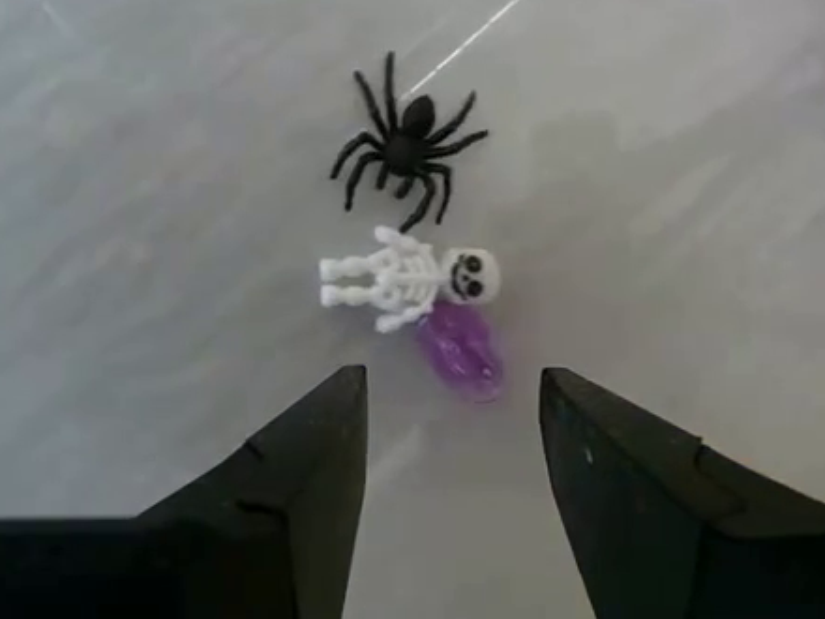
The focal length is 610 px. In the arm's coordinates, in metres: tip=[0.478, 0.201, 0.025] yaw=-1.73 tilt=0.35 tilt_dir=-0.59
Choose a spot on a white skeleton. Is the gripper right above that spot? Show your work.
White skeleton: pixel (411, 278)
Spot straight below the gripper: (436, 375)
Offset right in the image ≈ -0.006 m
Offset up in the image ≈ 0.020 m
Image right, in the arm's axes = (cos(yaw), sin(yaw)) = (cos(-1.73), sin(-1.73)) = (-0.159, -0.987)
Image up, in the arm's axes = (-sin(yaw), cos(yaw)) = (0.987, -0.159)
Move = offset right × image right + offset up × image up = -0.006 × (-0.159, -0.987) + 0.020 × (0.987, -0.159) = (0.021, 0.003) m
Target = tip + move = (0.478, 0.201) + (0.021, 0.003) = (0.499, 0.204) m
Distance to move = √(0.021² + 0.003²) = 0.021 m
Lined up (within 0.02 m)? 0.021 ≥ 0.02, so no
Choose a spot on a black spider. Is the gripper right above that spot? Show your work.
Black spider: pixel (400, 134)
Spot straight below the gripper: (436, 375)
Offset right in the image ≈ -0.008 m
Offset up in the image ≈ 0.049 m
Image right, in the arm's axes = (cos(yaw), sin(yaw)) = (cos(-1.73), sin(-1.73)) = (-0.159, -0.987)
Image up, in the arm's axes = (-sin(yaw), cos(yaw)) = (0.987, -0.159)
Move = offset right × image right + offset up × image up = -0.008 × (-0.159, -0.987) + 0.049 × (0.987, -0.159) = (0.050, 0.000) m
Target = tip + move = (0.478, 0.201) + (0.050, 0.000) = (0.528, 0.201) m
Distance to move = √(0.050² + 0.000²) = 0.050 m
Lined up (within 0.02 m)? 0.050 ≥ 0.02, so no
